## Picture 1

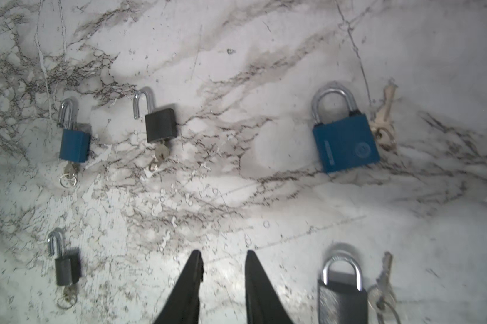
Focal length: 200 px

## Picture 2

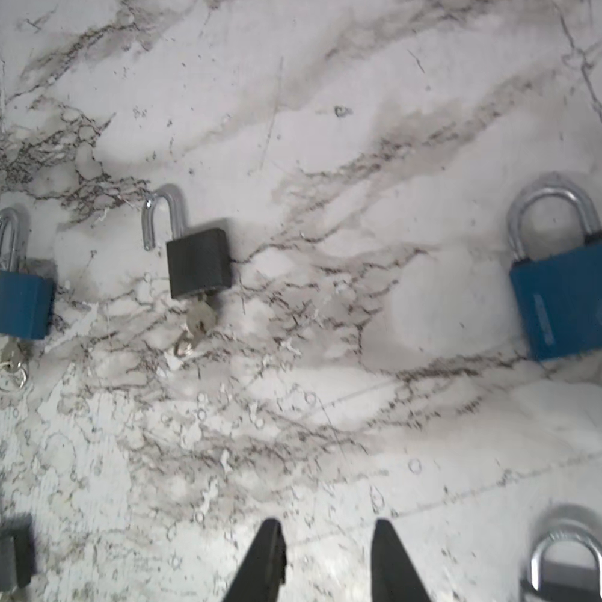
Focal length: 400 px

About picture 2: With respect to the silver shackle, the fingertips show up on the left side of the frame.
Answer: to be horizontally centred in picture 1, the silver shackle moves left.
